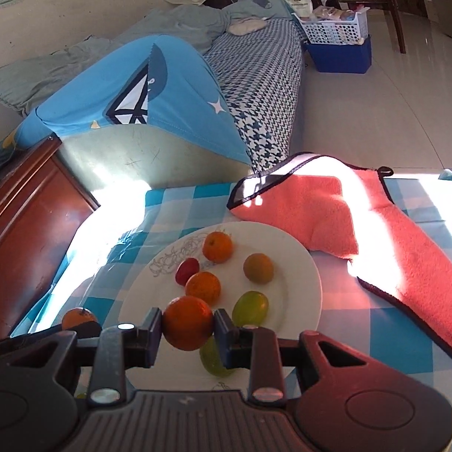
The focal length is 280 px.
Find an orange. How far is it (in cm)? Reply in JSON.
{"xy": [187, 322], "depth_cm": 12.6}
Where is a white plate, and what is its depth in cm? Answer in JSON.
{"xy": [297, 259], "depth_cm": 23.6}
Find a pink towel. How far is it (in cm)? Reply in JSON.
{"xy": [413, 267], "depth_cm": 15.3}
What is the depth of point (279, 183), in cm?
30.2
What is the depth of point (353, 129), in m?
0.842
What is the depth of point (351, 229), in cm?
20.8
